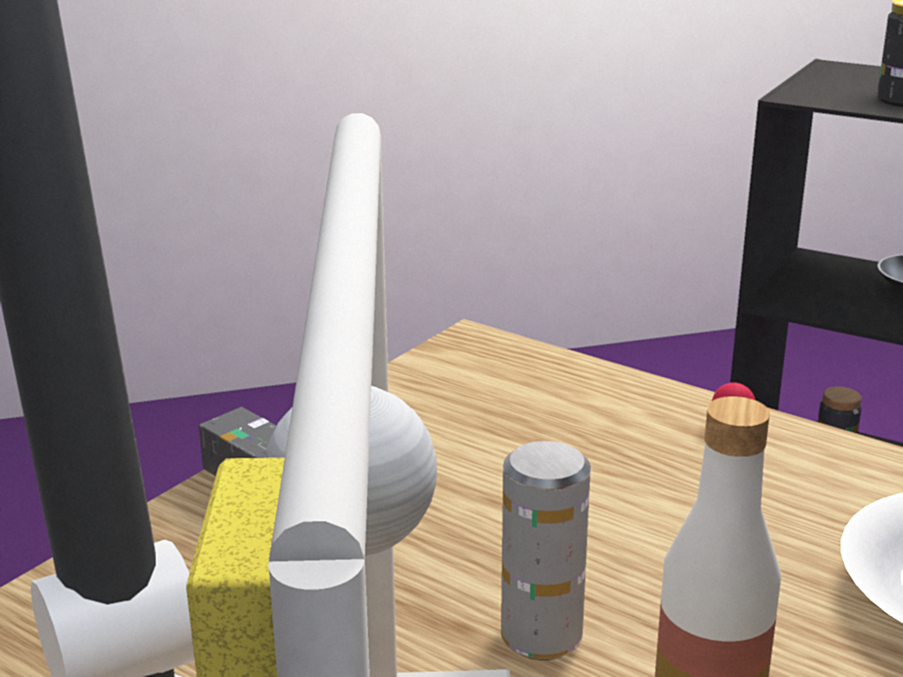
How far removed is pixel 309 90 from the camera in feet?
9.181

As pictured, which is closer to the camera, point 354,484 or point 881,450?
point 354,484

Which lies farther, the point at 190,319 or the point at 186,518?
the point at 190,319

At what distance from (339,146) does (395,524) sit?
0.187 metres

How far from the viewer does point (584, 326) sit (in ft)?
10.612

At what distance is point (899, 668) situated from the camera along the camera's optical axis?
0.793 meters

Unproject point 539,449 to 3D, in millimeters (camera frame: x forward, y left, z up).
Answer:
(777, -54, -68)

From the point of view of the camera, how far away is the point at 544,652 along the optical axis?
79.5cm

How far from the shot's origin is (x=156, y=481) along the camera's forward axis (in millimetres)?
2674

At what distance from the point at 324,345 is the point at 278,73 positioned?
8.142 feet

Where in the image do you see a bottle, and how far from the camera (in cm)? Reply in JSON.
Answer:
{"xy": [722, 558], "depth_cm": 62.8}

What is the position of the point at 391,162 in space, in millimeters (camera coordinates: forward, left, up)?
(2917, 139, 406)

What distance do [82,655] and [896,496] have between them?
1.942ft

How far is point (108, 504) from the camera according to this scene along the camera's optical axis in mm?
635

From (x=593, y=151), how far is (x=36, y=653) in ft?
7.871

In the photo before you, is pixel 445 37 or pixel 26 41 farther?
pixel 445 37

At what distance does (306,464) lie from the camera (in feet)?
1.035

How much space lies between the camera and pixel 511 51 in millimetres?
2882
